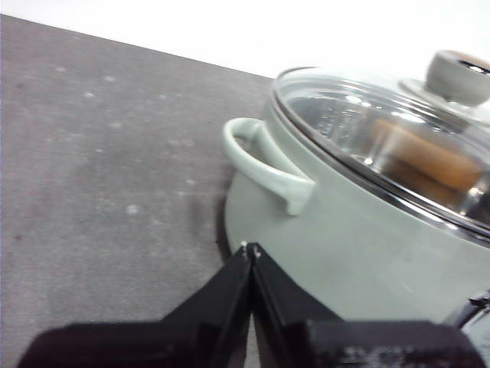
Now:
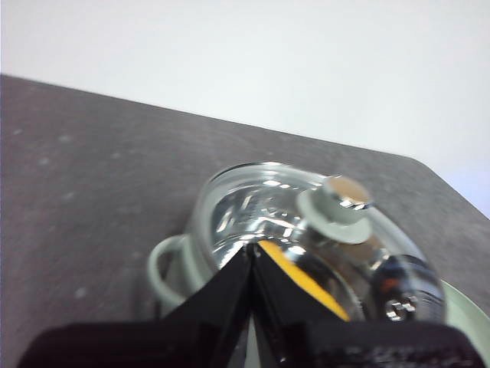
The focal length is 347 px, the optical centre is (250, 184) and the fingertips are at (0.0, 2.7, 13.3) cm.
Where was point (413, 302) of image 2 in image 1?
out of view
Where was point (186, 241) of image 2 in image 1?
[262, 126]
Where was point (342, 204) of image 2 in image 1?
[472, 68]
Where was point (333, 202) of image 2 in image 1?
[460, 66]
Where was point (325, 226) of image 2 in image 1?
[445, 103]
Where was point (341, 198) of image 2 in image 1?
[468, 63]
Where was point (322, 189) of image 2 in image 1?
[440, 56]
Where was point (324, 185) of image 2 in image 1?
[440, 56]
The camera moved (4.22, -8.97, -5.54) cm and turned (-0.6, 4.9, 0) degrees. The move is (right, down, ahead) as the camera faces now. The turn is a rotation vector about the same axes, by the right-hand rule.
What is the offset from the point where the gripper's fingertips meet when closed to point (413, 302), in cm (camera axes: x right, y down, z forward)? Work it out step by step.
Same point in image 1: out of view, so can't triangulate
Depth by eye ≈ 32.6 cm
Right of the camera = (x - centre x) × depth / focal length = (413 - 250) × 32.6 / 347 = 15.3 cm
Down from the camera = (y - centre y) × depth / focal length = (302 - 184) × 32.6 / 347 = 11.1 cm
From the fingertips = (right, down, depth) - fingertips = (15.3, 11.1, 32.6) - (0.0, 2.7, 13.3) = (15.3, 8.4, 19.3) cm
Between the fingers? no
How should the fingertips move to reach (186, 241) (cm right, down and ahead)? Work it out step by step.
Same point in image 1: (262, 126)
Lens distortion: small
Corrected for the turn = (262, 126) rotated by (0.6, -4.9, 0) degrees = (232, 122)
Parallax in y = 122 - 241 = -119 px
Pixels from centre = 122 - 184 = -62 px
Depth = (focal length × move down - pixels from centre × move ahead) / parallax = (347 × (-8.97) - (-62) × (-5.54)) / (-119) = (-3112.59 - 343.48) / (-119) = -3456.07 / (-119) = 29.0 cm
Right of the camera = (x - centre x) × depth / focal length = (186 - 250) × 29.0 / 347 = -5.3 cm
Down from the camera = (y - centre y) × depth / focal length = (241 - 184) × 29.0 / 347 = 4.8 cm
From the fingertips = (right, down, depth) - fingertips = (-5.3, 4.8, 29.0) - (0.0, 2.7, 13.3) = (-5.3, 2.1, 15.7) cm
Between the fingers? no
